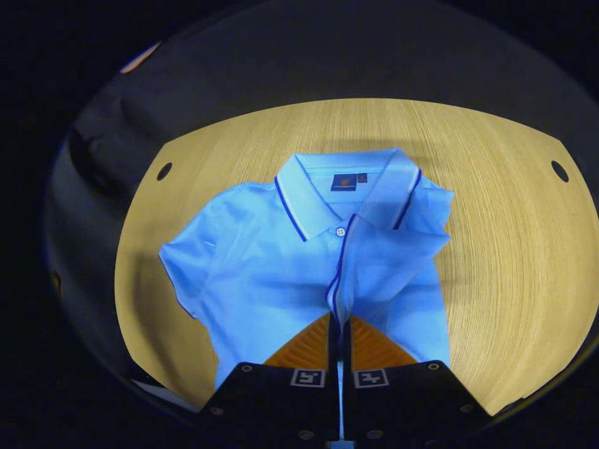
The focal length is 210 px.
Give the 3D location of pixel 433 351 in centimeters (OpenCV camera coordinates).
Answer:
(12.0, 14.0, 12.0)

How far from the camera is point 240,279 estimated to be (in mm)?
217

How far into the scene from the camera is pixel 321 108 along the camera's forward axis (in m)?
0.30

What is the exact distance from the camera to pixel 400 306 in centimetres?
15.1

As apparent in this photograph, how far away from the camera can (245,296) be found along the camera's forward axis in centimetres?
20.7

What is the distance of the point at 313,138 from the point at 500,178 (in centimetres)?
28.2

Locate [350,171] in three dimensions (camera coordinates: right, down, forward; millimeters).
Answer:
(58, -72, 221)

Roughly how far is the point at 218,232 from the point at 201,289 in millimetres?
89

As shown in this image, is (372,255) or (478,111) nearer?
(372,255)

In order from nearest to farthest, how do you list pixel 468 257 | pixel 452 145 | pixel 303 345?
pixel 303 345
pixel 468 257
pixel 452 145

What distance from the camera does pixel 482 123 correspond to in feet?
0.65

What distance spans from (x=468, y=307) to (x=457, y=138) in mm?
266

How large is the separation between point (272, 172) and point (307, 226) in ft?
0.36

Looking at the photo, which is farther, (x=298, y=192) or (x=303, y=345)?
(x=298, y=192)

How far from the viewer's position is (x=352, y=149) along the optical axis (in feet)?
0.80

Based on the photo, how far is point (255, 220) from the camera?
0.24 m

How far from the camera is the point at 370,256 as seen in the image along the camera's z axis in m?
0.16

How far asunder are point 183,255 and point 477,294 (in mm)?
369

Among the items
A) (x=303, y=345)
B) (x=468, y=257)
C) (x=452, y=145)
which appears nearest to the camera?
(x=303, y=345)

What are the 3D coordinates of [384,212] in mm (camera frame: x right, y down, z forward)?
(85, -14, 188)

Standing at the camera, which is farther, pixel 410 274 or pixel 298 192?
pixel 298 192

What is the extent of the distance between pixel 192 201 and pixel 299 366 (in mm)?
309

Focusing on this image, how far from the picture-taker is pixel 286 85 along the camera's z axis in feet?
0.89
